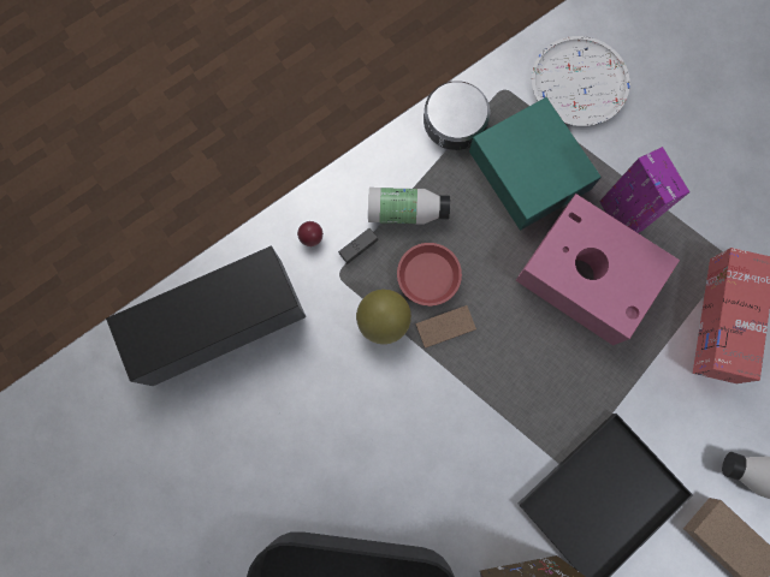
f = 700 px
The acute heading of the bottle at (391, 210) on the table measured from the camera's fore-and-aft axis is 85°.
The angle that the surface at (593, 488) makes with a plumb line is 90°.
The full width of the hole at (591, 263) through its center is 4.0 cm.
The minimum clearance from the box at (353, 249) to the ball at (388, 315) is 5.6 cm.
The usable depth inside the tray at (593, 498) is 1.4 cm.
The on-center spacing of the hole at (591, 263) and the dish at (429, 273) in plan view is 19.0 cm.
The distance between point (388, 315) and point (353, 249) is 11.6 cm.
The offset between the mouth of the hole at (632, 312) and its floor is 0.9 cm.
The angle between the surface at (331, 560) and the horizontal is 0°.
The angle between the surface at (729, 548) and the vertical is 90°.
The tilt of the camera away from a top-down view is 12°.
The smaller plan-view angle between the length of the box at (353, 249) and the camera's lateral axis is 39°.
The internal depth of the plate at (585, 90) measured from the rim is 0.7 cm.
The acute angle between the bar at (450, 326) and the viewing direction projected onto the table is 72°.
